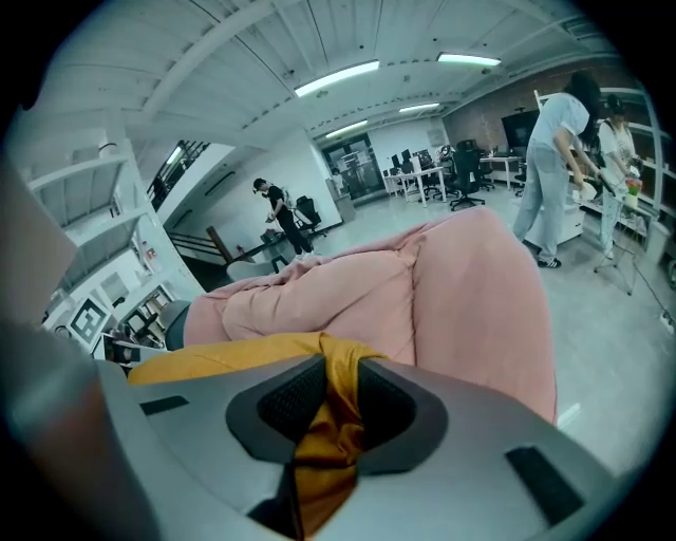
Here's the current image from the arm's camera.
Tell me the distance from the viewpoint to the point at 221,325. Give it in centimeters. Its depth is about 30.1cm.
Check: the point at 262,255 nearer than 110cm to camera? No
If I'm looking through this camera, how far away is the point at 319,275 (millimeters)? The point at 319,275 sits about 221mm away.
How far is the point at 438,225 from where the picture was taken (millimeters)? I'd say 179mm.
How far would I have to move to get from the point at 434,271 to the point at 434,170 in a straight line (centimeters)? Around 367.4cm.
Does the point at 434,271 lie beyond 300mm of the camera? No
